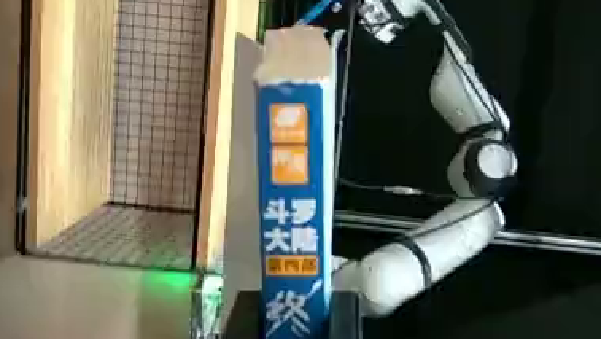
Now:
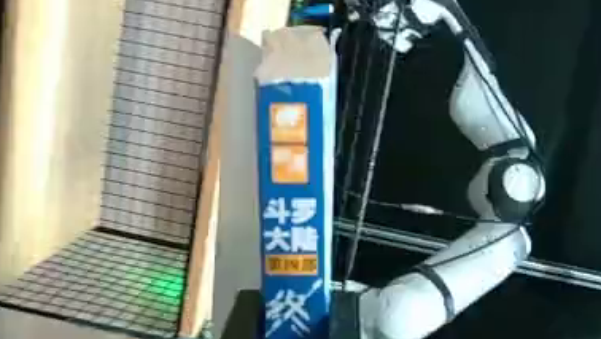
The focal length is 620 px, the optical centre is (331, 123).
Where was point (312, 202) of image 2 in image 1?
moved
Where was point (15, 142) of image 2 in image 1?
[44, 122]
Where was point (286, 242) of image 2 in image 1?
moved
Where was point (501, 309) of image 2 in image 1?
[477, 277]
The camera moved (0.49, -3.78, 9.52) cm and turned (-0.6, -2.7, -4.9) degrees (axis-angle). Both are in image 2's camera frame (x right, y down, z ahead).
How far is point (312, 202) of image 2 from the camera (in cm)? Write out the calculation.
In image 1: it moved, so can't triangulate
Estimated depth ≈ 12.5 cm
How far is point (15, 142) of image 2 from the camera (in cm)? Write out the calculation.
In image 1: (44, 122)
Lens distortion: small
Without the rotation = (44, 122) rotated by (0.6, 2.7, 4.9) degrees = (80, 93)
Parallax in x = 80 − 15 = 65 px
Pixels from centre = 80 − 331 = -251 px
Depth = (focal length × move right − pixels from centre × move ahead) / parallax = (620 × 0.49 − (-251) × 9.52) / 65 = (303.8 − (-2389.52)) / 65 = 2693.32 / 65 = 41.4 cm
